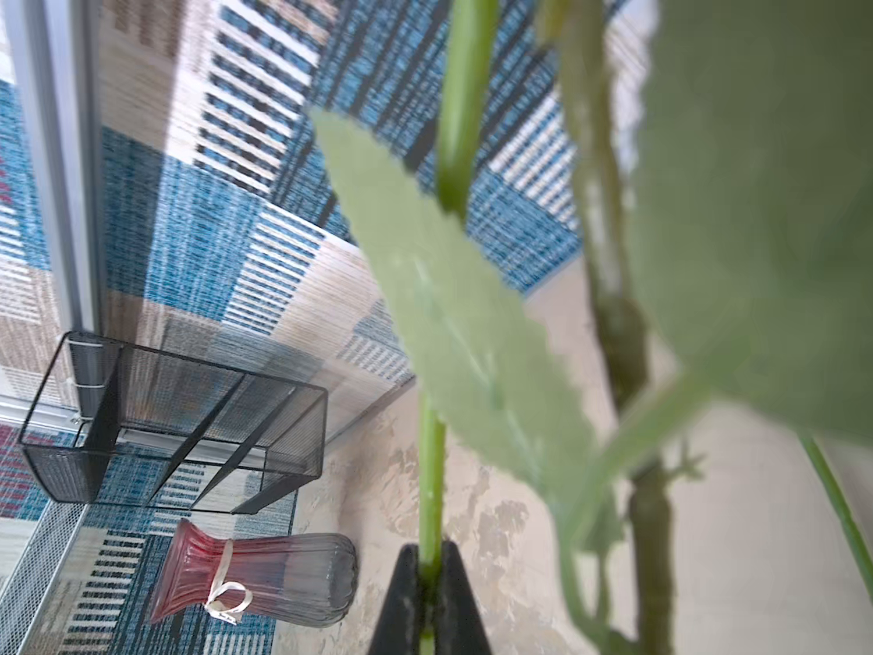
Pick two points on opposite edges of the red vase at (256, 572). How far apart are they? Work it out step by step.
Physical size ≈ 21.8 cm
Edges: (160, 570), (356, 575)
Apparent size = √((356 - 160)² + (575 - 570)²) = 196 px
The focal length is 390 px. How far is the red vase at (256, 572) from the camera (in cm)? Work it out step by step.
Distance from the camera = focal length × physical size / apparent size = 390 × 21.8 / 196 = 43.4 cm
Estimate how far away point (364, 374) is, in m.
0.592
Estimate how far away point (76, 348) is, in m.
0.456
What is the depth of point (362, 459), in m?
0.609
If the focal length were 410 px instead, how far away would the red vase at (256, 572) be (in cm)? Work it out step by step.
Distance from the camera = focal length × physical size / apparent size = 410 × 21.8 / 196 = 45.6 cm
